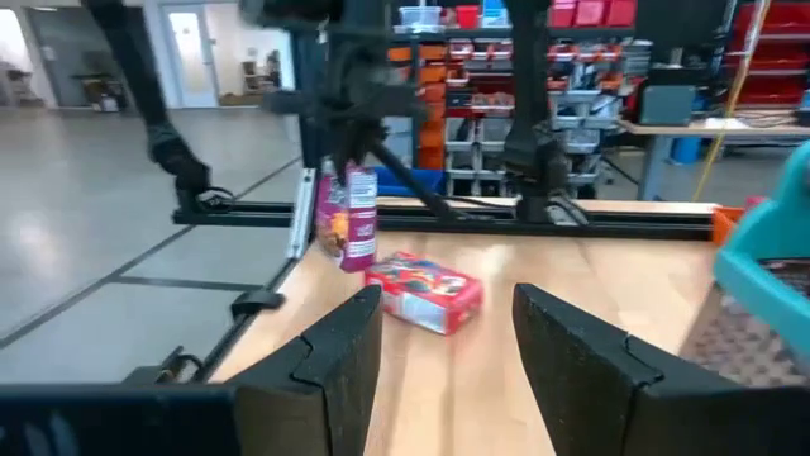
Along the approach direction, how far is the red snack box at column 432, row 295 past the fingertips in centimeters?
around 29.8 centimeters
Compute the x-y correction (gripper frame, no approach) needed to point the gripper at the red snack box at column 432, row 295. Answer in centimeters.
1.6 centimeters to the right, then 16.8 centimeters down
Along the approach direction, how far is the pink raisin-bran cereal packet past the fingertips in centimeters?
around 33.3 centimeters
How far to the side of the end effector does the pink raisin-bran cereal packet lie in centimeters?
7.6 centimeters to the left
